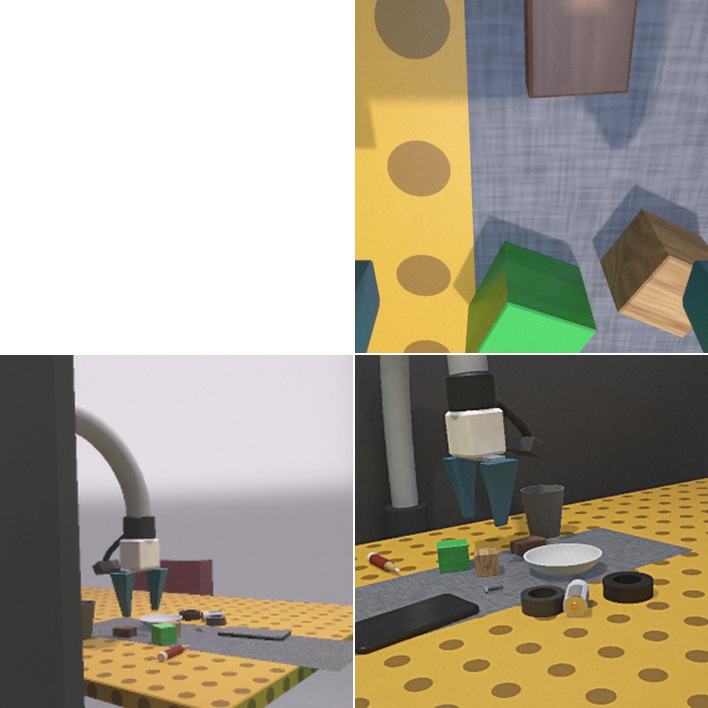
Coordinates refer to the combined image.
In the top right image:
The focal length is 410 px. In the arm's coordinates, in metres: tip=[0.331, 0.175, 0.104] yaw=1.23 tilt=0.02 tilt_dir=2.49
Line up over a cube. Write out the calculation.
Cube: pixel (653, 271)
Where the gripper would land: (519, 179)
Offset right in the picture ≈ 0.048 m
Offset up in the picture ≈ -0.020 m
Picture right, in the arm's axes = (cos(yaw), sin(yaw)) = (cos(1.23), sin(1.23)) = (0.334, 0.942)
Picture up, in the arm's axes = (-sin(yaw), cos(yaw)) = (-0.942, 0.334)
Move = offset right × picture right + offset up × picture up = 0.048 × (0.334, 0.942) + (-0.020) × (-0.942, 0.334) = (0.035, 0.039) m
Goal = tip + move = (0.331, 0.175) + (0.035, 0.039) = (0.366, 0.214) m
Length of the move = √(0.035² + 0.039²) = 0.052 m
Lined up already (within 0.02 m)? 0.052 ≥ 0.02, so no
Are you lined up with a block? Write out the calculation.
Block: pixel (529, 306)
Where the gripper would land: (519, 179)
Offset right in the picture ≈ 0.003 m
Offset up in the picture ≈ -0.033 m
Picture right, in the arm's axes = (cos(yaw), sin(yaw)) = (cos(1.23), sin(1.23)) = (0.334, 0.942)
Picture up, in the arm's axes = (-sin(yaw), cos(yaw)) = (-0.942, 0.334)
Move = offset right × picture right + offset up × picture up = 0.003 × (0.334, 0.942) + (-0.033) × (-0.942, 0.334) = (0.032, -0.008) m
Goal = tip + move = (0.331, 0.175) + (0.032, -0.008) = (0.363, 0.167) m
Length of the move = √(0.032² + (-0.008)²) = 0.033 m
Lined up (within 0.02 m)? 0.033 ≥ 0.02, so no
